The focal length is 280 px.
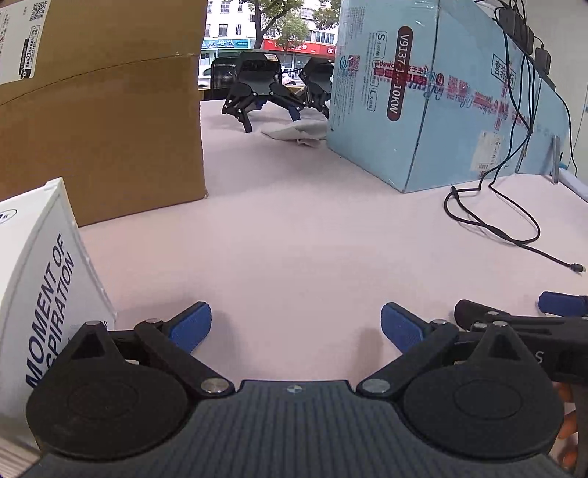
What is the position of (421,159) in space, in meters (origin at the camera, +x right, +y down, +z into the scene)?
(0.152, -0.096, 0.296)

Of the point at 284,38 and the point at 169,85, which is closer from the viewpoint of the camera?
the point at 169,85

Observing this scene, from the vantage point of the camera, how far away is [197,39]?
16.6 centimetres

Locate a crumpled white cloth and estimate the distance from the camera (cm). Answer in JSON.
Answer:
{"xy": [294, 132], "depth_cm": 43.8}

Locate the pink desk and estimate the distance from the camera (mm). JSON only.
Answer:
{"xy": [294, 239], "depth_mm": 225}

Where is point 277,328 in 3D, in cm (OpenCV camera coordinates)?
(-1.0, 5.2, 15.4)

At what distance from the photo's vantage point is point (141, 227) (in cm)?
22.0

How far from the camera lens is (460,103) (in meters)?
0.277

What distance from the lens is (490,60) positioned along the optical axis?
0.260 metres

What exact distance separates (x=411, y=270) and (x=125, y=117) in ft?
0.863

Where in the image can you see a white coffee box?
[40, 294]

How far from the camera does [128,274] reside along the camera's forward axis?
175 millimetres

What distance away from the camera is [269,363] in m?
0.135

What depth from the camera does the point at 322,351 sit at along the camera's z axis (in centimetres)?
14.4

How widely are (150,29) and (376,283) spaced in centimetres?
26.2

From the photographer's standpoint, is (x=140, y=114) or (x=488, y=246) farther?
(x=488, y=246)

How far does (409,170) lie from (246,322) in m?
0.255

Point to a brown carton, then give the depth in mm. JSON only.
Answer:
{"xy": [103, 110], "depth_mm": 163}

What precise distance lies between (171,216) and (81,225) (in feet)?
0.325

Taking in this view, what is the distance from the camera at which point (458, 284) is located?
7.63 inches

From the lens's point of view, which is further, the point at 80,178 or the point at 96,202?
the point at 96,202
